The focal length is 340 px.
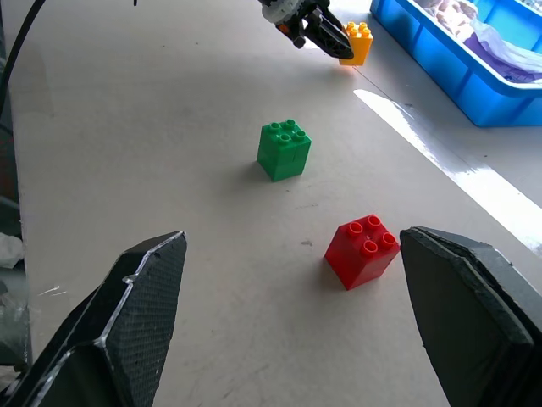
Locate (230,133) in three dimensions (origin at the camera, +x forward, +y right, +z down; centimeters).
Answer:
(31.2, -3.3, -6.5)

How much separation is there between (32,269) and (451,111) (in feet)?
1.458

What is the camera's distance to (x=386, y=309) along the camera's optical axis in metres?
0.212

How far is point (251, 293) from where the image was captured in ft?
0.685

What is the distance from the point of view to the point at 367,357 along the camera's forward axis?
0.190 m

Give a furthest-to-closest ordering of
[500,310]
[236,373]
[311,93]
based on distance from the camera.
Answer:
[311,93]
[236,373]
[500,310]

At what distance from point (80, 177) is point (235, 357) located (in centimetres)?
17.5

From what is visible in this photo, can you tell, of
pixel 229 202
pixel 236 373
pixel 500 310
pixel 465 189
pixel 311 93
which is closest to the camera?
pixel 500 310

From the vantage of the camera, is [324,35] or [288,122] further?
[324,35]

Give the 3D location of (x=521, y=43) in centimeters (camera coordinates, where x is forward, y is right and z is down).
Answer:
(49.4, 38.2, -23.8)

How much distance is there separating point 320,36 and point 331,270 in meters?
0.293

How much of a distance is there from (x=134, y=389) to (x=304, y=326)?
0.146m

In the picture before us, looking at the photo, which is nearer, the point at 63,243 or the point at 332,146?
the point at 63,243

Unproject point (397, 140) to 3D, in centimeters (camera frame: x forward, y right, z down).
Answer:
(34.3, 13.5, -6.4)

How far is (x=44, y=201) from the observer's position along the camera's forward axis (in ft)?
0.766

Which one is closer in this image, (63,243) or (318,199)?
(63,243)

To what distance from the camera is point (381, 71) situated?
436 millimetres

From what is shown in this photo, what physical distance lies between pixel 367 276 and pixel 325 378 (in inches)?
2.70

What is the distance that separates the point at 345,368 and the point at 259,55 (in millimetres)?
361

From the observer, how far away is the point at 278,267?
0.225 m

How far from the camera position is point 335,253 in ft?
0.734

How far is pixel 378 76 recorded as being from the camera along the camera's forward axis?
427mm

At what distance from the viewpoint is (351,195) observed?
0.280m
